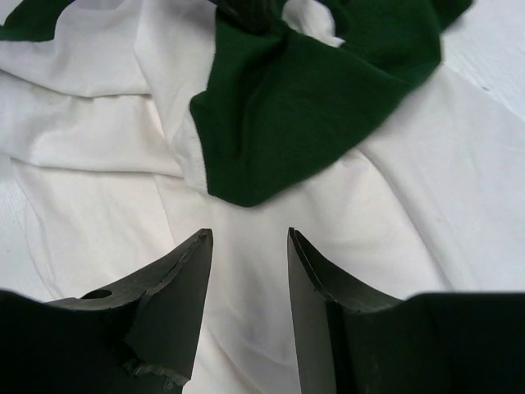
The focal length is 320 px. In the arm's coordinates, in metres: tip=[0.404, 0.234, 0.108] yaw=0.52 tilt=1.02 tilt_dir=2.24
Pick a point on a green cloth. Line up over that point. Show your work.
Green cloth: pixel (289, 100)
Spot straight below the gripper: (283, 238)
Offset right in the picture ≈ 0.013 m
Offset up in the picture ≈ 0.081 m
Picture right, in the arm's axes = (cos(yaw), sin(yaw)) = (cos(0.52), sin(0.52)) = (0.868, 0.497)
Picture up, in the arm's axes = (-sin(yaw), cos(yaw)) = (-0.497, 0.868)
Move = offset right × picture right + offset up × picture up = 0.013 × (0.868, 0.497) + 0.081 × (-0.497, 0.868) = (-0.029, 0.077) m
New position = tip + move = (0.404, 0.234) + (-0.029, 0.077) = (0.375, 0.311) m
Length of the move = √((-0.029)² + 0.077²) = 0.082 m
Already lined up (within 0.02 m)? 0.082 ≥ 0.02, so no
